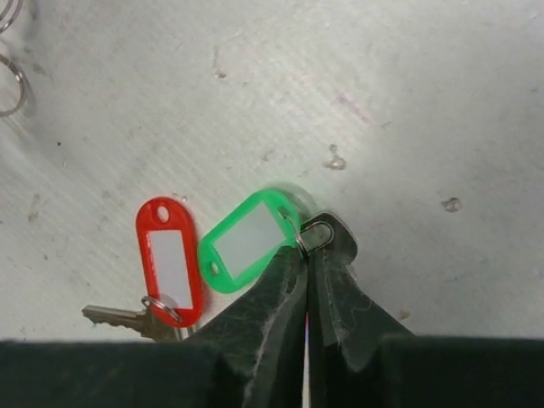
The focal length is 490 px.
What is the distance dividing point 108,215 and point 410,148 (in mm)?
114

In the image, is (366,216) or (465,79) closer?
(465,79)

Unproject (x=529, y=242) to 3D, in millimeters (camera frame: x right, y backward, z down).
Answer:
(76, -137, 11)

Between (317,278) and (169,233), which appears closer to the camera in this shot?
(317,278)

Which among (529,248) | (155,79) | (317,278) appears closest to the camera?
(317,278)

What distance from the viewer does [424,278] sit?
15.3 centimetres

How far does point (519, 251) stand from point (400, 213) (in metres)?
0.037

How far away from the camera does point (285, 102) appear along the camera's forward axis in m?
0.149

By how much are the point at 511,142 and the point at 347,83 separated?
0.161 ft

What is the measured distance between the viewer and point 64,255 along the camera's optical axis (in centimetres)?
20.4

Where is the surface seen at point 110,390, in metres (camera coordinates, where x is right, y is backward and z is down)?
(-0.010, -0.033, 0.012)

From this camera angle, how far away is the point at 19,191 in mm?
200

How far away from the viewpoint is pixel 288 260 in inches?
4.93

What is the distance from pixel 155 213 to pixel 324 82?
3.05 inches

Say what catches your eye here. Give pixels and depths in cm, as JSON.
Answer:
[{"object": "key", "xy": [322, 231], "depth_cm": 15.7}, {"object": "keys", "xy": [122, 318], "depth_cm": 20.3}, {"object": "green tag", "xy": [244, 240], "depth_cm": 16.6}, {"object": "red tag", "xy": [168, 259], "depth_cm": 18.1}]

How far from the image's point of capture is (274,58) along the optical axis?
14.6 cm

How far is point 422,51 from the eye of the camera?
0.427 feet

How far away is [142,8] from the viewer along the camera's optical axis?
155 millimetres
